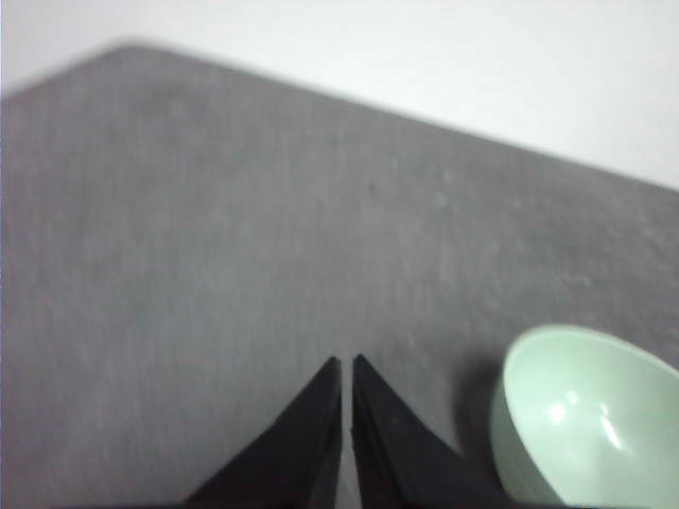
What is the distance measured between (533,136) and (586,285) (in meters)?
0.355

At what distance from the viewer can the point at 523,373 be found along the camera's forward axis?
0.838ft

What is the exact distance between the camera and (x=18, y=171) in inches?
13.23

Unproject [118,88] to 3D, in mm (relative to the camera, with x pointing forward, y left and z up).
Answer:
(491, 232, 169)

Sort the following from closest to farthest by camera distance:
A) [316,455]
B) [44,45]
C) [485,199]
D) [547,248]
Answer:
[316,455], [547,248], [485,199], [44,45]

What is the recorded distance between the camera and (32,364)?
22.3cm

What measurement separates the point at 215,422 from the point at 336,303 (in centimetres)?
11.6

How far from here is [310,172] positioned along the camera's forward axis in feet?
1.509

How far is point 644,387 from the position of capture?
0.273 metres

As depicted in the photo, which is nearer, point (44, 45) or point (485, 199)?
point (485, 199)

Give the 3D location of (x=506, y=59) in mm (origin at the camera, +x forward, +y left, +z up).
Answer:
(653, -214, 264)

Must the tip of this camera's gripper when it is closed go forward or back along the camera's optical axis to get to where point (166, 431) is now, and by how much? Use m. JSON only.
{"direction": "forward", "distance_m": 0.092}

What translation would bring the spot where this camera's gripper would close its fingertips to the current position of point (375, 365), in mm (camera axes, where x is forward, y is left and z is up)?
(159, -15, -35)

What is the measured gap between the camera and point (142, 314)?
265 mm

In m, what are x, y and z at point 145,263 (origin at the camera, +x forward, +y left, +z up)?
(0.298, 0.124, -0.005)

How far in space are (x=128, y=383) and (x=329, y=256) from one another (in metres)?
0.168

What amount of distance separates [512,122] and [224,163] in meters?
0.461

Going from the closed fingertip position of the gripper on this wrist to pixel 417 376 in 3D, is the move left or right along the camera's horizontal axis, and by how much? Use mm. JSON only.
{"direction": "right", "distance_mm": 40}

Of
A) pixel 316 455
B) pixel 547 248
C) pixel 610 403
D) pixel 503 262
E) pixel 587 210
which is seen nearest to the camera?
pixel 316 455

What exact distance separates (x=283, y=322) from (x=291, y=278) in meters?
0.044

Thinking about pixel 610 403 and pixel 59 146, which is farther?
pixel 59 146

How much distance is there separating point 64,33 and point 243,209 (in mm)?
470

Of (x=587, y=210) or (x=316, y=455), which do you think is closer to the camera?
(x=316, y=455)

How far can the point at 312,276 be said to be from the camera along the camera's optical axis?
0.333 meters

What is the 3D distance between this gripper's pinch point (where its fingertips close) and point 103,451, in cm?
13.9

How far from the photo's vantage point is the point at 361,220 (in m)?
0.414

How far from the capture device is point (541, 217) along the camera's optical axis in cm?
52.6
